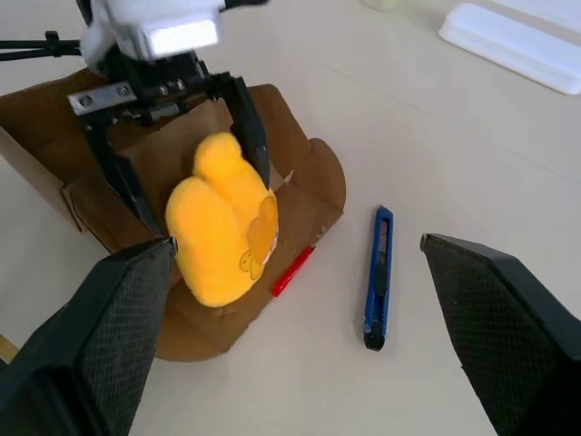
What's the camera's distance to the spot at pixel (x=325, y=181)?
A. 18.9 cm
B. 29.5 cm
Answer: B
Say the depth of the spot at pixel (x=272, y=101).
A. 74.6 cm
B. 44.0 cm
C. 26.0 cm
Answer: C
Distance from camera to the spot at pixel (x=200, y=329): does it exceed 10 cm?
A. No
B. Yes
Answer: B
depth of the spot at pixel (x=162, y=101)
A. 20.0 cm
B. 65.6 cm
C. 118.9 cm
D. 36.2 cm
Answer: A
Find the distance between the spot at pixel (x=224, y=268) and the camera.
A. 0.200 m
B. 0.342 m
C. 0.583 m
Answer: A
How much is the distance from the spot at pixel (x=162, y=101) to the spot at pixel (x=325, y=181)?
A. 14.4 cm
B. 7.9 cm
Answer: A
